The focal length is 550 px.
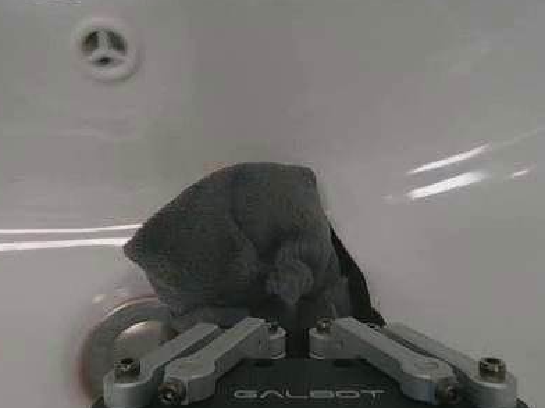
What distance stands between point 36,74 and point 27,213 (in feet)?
0.24

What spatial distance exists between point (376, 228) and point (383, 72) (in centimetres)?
7.4

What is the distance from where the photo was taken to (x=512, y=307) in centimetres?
24.6

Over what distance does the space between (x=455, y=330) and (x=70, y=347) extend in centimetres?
17.5

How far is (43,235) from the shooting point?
0.889ft

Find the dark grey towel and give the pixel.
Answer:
[235, 240]

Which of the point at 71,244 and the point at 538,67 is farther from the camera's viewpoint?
the point at 71,244

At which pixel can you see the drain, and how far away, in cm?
[114,329], 25.5 cm

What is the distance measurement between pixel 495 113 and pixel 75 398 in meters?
0.23

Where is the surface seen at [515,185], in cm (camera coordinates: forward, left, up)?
(26.3, -11.7, 0.9)

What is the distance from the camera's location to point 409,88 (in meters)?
0.24

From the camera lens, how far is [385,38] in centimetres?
23.2

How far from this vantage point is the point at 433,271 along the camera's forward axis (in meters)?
0.26

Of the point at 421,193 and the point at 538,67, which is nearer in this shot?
the point at 538,67

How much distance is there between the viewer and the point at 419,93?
247 mm

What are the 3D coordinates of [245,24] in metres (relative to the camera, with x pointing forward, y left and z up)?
(0.228, 0.012, 0.076)

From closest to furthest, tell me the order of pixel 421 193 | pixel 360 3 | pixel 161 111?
pixel 360 3
pixel 161 111
pixel 421 193

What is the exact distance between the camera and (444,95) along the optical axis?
0.25 m

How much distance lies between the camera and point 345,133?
257 mm
